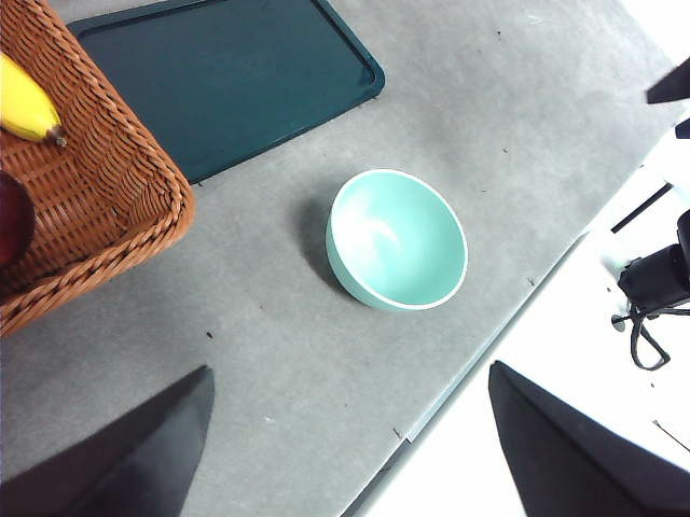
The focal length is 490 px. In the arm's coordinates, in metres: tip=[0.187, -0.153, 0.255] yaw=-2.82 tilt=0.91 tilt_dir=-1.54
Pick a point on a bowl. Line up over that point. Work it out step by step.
Bowl: pixel (398, 240)
Going straight down, the gripper lands at: (229, 472)
Error right in the image ≈ 0.129 m
Error up in the image ≈ 0.198 m
Image right, in the arm's axes = (cos(yaw), sin(yaw)) = (cos(-2.82), sin(-2.82)) = (-0.949, -0.316)
Image up, in the arm's axes = (-sin(yaw), cos(yaw)) = (0.316, -0.949)
Move = error right × image right + error up × image up = 0.129 × (-0.949, -0.316) + 0.198 × (0.316, -0.949) = (-0.060, -0.229) m
New position = tip + move = (0.187, -0.153) + (-0.060, -0.229) = (0.127, -0.382) m
Distance to move = √((-0.060)² + (-0.229)²) = 0.237 m
Lined up before moving (within 0.02 m)? 0.237 ≥ 0.02, so no
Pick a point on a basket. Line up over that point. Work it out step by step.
Basket: pixel (98, 206)
Going straight down, the gripper lands at: (229, 472)
Error right in the image ≈ -0.112 m
Error up in the image ≈ 0.166 m
Image right, in the arm's axes = (cos(yaw), sin(yaw)) = (cos(-2.82), sin(-2.82)) = (-0.949, -0.316)
Image up, in the arm's axes = (-sin(yaw), cos(yaw)) = (0.316, -0.949)
Move = error right × image right + error up × image up = -0.112 × (-0.949, -0.316) + 0.166 × (0.316, -0.949) = (0.159, -0.122) m
New position = tip + move = (0.187, -0.153) + (0.159, -0.122) = (0.346, -0.275) m
Distance to move = √(0.159² + (-0.122)²) = 0.200 m
Lined up before moving (within 0.02 m)? 0.200 ≥ 0.02, so no
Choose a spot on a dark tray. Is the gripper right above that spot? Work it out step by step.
Dark tray: pixel (228, 75)
Going straight down, the gripper lands at: (229, 472)
Error right in the image ≈ -0.042 m
Error up in the image ≈ 0.324 m
Image right, in the arm's axes = (cos(yaw), sin(yaw)) = (cos(-2.82), sin(-2.82)) = (-0.949, -0.316)
Image up, in the arm's axes = (-sin(yaw), cos(yaw)) = (0.316, -0.949)
Move = error right × image right + error up × image up = -0.042 × (-0.949, -0.316) + 0.324 × (0.316, -0.949) = (0.142, -0.294) m
New position = tip + move = (0.187, -0.153) + (0.142, -0.294) = (0.329, -0.447) m
Distance to move = √(0.142² + (-0.294)²) = 0.326 m
Lined up (within 0.02 m)? 0.326 ≥ 0.02, so no
